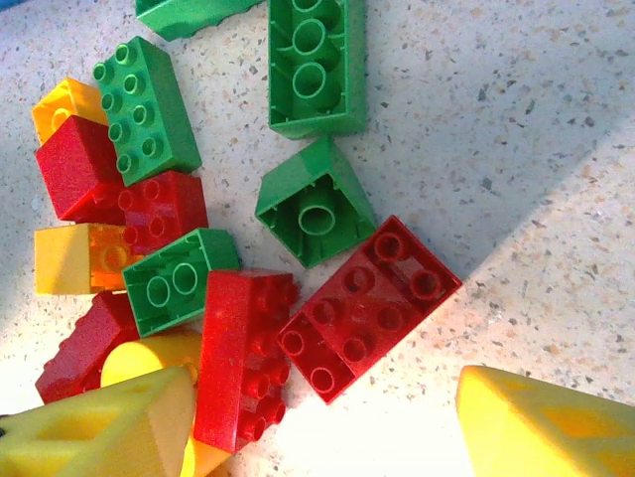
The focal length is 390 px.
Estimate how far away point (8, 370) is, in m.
0.243
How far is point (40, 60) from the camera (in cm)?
23.7
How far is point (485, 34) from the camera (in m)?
0.135
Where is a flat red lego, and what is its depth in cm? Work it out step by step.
Pixel: (371, 308)
Edges: (303, 374), (428, 249)
Apparent size = √((428 − 303)² + (374 − 249)²) = 177 px
Physical size ≈ 6.2 cm
Depth = focal length × physical size ÷ apparent size = 390 × 6.2 ÷ 177 = 13.7 cm
